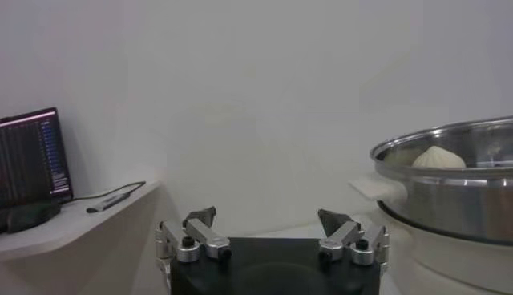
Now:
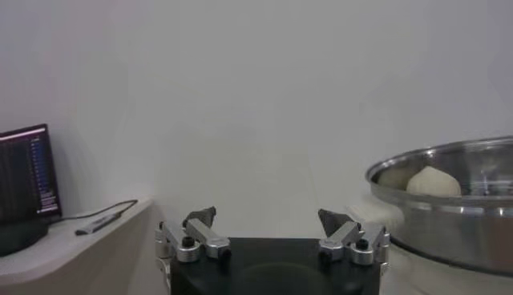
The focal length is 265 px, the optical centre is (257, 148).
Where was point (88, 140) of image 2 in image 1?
[97, 123]
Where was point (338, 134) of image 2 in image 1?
[344, 116]
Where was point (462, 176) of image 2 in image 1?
[468, 156]
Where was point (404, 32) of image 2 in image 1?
[413, 12]
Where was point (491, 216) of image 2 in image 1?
[495, 187]
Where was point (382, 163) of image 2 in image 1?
[388, 143]
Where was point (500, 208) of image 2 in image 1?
[504, 180]
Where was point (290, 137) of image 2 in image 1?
[296, 120]
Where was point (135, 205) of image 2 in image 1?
[143, 186]
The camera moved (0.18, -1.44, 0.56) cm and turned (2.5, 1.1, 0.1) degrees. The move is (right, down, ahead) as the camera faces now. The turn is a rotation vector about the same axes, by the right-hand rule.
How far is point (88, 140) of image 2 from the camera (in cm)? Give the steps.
In image 1: (97, 123)
Lens distortion: small
Without the rotation = (97, 123) rotated by (-2.5, -1.1, -0.1) degrees = (90, 135)
Parallax in y = 135 - 140 = -5 px, too small to triangulate
Depth by eye ~ 68.9 cm
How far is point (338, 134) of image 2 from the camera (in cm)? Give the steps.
In image 1: (344, 116)
Lens distortion: small
Without the rotation = (344, 116) rotated by (-2.5, -1.1, -0.1) degrees = (338, 128)
Parallax in y = 128 - 134 = -6 px, too small to triangulate
Depth by eye ~ 65.6 cm
